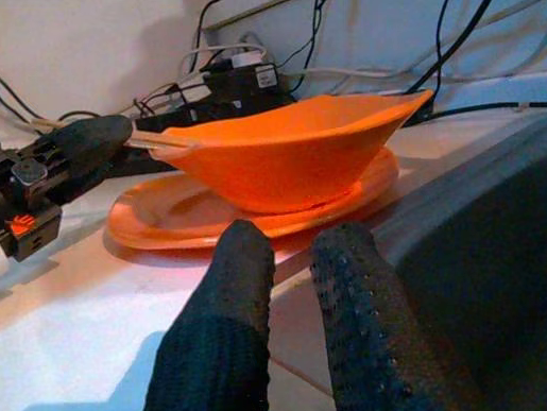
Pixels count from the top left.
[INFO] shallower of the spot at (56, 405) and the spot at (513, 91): spot at (56, 405)
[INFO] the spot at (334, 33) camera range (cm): 64.3
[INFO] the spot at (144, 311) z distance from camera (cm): 20.4
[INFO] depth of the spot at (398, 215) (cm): 25.2
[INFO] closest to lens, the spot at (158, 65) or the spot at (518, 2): spot at (518, 2)
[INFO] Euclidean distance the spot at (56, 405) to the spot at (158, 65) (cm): 81.7
